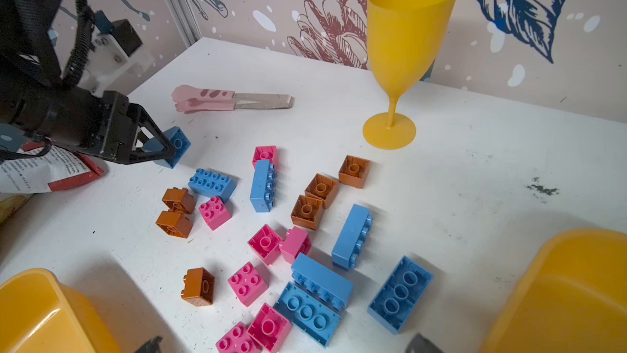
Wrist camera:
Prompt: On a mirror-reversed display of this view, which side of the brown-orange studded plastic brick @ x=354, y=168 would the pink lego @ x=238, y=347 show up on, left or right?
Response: Right

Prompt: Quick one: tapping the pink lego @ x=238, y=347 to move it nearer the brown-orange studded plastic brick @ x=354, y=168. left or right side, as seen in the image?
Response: Left

